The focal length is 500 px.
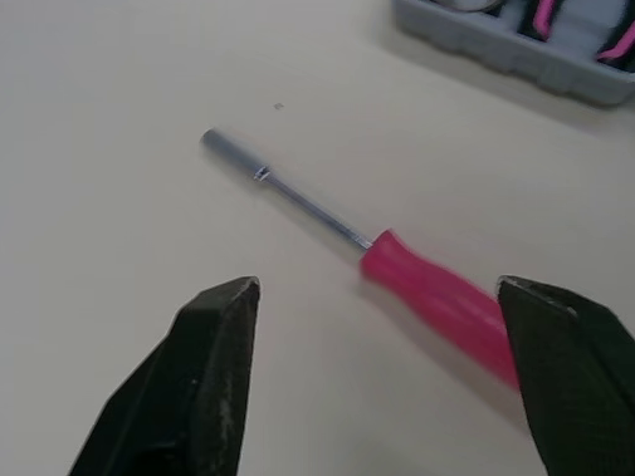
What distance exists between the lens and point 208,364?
0.07 meters

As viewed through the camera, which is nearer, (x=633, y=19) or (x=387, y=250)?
(x=387, y=250)

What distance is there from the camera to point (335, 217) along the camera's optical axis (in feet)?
0.65

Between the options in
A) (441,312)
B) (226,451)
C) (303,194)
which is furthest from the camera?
(303,194)

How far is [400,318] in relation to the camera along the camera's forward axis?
0.579 feet

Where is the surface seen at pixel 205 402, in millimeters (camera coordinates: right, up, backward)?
(-14, -21, -64)

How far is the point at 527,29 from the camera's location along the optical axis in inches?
8.26

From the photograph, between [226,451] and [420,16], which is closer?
[226,451]

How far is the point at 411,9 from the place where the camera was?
0.22 metres

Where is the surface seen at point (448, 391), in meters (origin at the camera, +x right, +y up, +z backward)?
(0.044, -0.051, -0.162)

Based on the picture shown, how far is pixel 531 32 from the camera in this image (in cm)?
20.9

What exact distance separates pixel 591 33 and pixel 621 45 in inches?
0.79

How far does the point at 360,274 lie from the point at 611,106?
0.13m

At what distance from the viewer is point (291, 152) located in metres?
0.21

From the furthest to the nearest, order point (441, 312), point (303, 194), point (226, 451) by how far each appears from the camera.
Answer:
point (303, 194), point (441, 312), point (226, 451)

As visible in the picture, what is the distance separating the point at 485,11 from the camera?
219 mm

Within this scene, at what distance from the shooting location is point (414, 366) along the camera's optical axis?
16.8cm

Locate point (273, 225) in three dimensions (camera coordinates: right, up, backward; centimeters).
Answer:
(-1.7, 0.5, -19.7)

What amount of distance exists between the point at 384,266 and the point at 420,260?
0.044 feet

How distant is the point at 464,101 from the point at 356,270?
9.2 centimetres

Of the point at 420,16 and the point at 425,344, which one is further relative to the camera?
the point at 420,16

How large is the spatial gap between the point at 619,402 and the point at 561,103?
183 millimetres

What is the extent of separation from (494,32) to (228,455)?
0.645 feet
